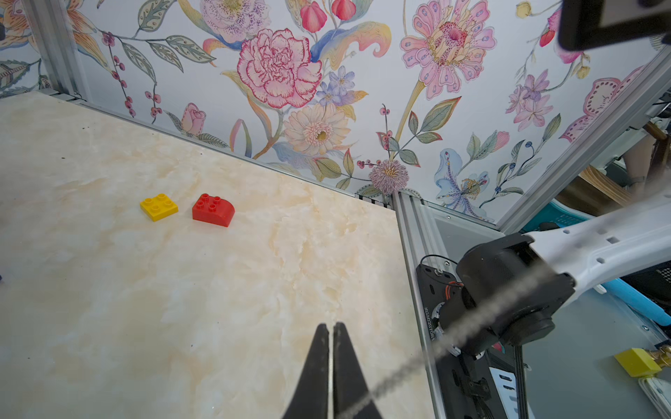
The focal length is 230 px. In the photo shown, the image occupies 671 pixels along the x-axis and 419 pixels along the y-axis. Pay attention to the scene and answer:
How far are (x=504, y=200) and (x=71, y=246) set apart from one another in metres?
0.762

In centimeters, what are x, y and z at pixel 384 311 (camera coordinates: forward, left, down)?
(31.6, -7.0, 13.6)

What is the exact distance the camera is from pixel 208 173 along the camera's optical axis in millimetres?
408

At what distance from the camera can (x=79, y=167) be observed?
1.090 ft

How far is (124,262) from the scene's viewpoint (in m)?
0.260

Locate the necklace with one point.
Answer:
(490, 310)

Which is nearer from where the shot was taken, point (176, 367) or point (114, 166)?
point (176, 367)

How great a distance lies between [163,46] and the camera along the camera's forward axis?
1.459 feet

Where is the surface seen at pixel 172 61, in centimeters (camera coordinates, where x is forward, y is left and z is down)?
(45.8, 31.2, -26.1)

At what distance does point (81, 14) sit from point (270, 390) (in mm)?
664

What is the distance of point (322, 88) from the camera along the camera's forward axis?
18.17 inches

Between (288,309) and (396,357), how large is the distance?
0.138 m

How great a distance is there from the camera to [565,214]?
1.766ft

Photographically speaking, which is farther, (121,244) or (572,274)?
(121,244)

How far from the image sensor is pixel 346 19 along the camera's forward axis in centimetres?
39.8

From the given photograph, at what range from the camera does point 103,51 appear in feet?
1.506

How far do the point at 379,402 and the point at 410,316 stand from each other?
0.114 meters

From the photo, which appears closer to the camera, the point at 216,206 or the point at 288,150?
the point at 216,206
